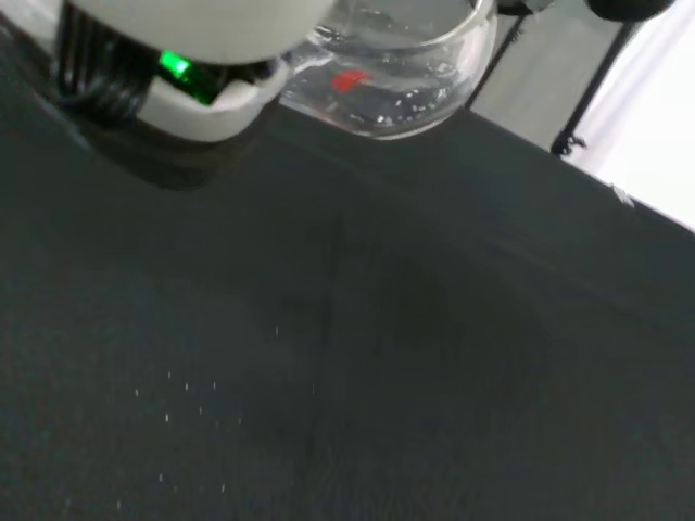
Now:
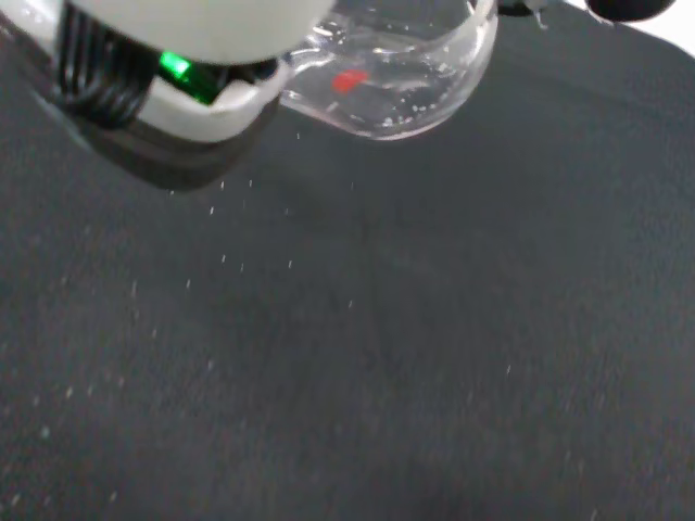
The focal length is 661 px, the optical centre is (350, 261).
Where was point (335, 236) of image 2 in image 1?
[281, 455]
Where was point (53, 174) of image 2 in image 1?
[37, 366]
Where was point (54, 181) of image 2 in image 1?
[36, 374]
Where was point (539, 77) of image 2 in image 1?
[539, 273]
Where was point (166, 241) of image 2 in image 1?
[118, 451]
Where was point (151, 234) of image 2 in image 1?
[106, 442]
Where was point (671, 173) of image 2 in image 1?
[645, 401]
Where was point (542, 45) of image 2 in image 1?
[554, 233]
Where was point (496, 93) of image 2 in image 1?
[490, 291]
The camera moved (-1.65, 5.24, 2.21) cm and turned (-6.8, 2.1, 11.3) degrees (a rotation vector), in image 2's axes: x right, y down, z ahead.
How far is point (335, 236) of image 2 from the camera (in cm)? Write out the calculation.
Match in image 1: (281, 455)
Lens distortion: small
With the camera's turn undone = (281, 455) rotated by (6.8, -2.1, -11.3) degrees = (290, 385)
Shift in y = 385 − 236 = 149 px
Pixels from centre = 385 − 261 = 124 px
Depth = (focal length × move down − pixels from centre × move ahead) ÷ shift = (661 × 5.24 − 124 × 2.21) ÷ 149 = (3463.64 − 274.04) ÷ 149 = 3189.6 ÷ 149 = 21.4 cm
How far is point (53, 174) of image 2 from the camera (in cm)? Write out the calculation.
Match in image 1: (37, 366)
Lens distortion: small
With the camera's turn undone = (37, 366) rotated by (6.8, -2.1, -11.3) degrees = (32, 350)
Shift in y = 350 − 174 = 176 px
Pixels from centre = 350 − 261 = 89 px
Depth = (focal length × move down − pixels from centre × move ahead) ÷ shift = (661 × 5.24 − 89 × 2.21) ÷ 176 = (3463.64 − 196.69) ÷ 176 = 3266.95 ÷ 176 = 18.6 cm
